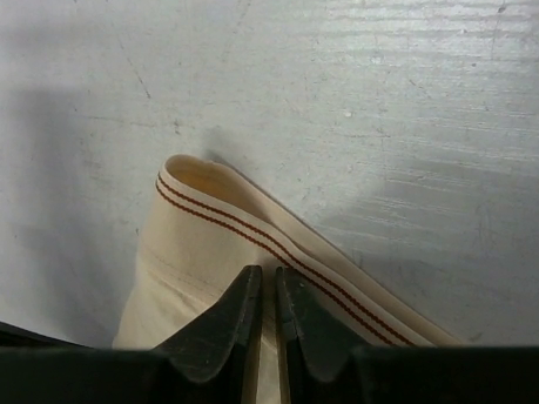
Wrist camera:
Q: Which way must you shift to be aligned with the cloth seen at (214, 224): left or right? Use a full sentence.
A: To line up with the cloth, the gripper must shift left.
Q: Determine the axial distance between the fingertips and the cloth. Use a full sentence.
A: Ignoring sideways offset, the cloth is ahead of the fingertips along the tool axis by 16 mm.
